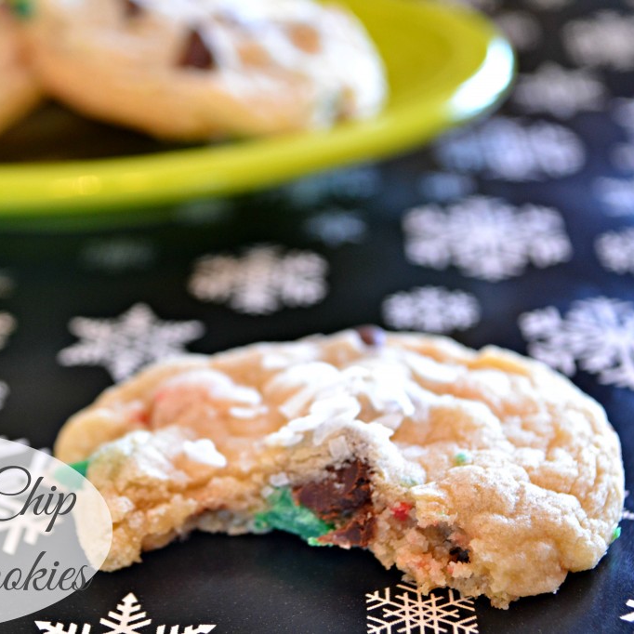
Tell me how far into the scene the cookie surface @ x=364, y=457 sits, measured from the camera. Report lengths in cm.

Approx. 17.0 centimeters.

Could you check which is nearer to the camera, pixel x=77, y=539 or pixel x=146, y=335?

Pixel x=77, y=539.

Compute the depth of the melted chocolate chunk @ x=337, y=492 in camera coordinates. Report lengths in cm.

Approx. 17.1 centimeters.

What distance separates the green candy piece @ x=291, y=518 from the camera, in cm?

Approx. 17.4 centimeters.

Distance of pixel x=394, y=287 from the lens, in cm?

Approx. 23.4 centimeters.

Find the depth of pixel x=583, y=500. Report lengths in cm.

Approx. 16.8 centimeters.

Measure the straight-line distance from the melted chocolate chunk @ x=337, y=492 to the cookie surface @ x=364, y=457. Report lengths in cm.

Approx. 0.6 centimeters.

